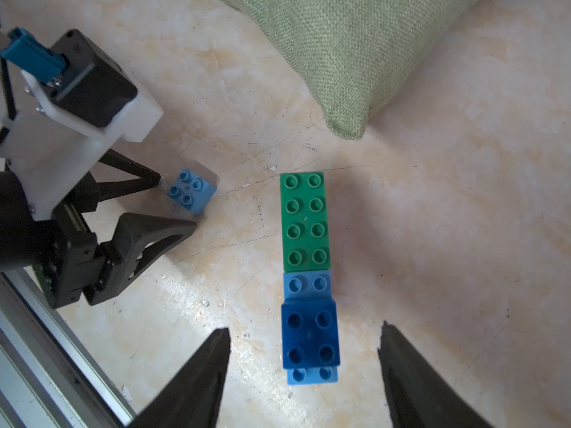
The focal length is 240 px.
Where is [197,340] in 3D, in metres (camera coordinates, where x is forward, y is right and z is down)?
(0.236, -0.083, 0.112)

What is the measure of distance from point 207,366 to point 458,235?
0.24 meters

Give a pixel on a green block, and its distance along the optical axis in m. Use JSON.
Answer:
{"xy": [305, 223], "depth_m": 0.168}

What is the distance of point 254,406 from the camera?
0.22 meters

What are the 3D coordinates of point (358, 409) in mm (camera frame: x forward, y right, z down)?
(211, 65, 162)

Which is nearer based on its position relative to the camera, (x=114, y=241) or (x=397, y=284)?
(x=114, y=241)

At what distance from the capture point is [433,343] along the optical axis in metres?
0.21

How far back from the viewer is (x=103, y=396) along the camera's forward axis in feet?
0.78

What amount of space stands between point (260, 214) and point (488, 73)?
0.29 meters

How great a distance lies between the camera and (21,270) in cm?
27.0

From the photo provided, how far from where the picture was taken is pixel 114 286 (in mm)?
193

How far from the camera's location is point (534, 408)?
0.637ft

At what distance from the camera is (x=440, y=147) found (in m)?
0.24

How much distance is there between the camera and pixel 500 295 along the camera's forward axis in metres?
0.21

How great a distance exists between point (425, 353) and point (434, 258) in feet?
0.27

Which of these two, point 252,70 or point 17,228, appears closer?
point 17,228

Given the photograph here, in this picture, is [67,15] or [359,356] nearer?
[359,356]

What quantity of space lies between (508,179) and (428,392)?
26.3 centimetres
